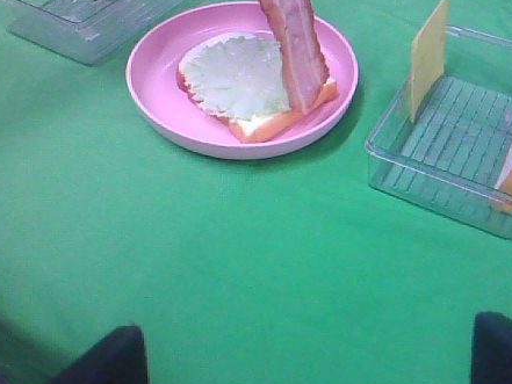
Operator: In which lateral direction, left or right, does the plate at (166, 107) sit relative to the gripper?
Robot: I'm going with left.
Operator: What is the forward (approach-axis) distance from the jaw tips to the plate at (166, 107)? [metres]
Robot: 0.412 metres from the fingertips.
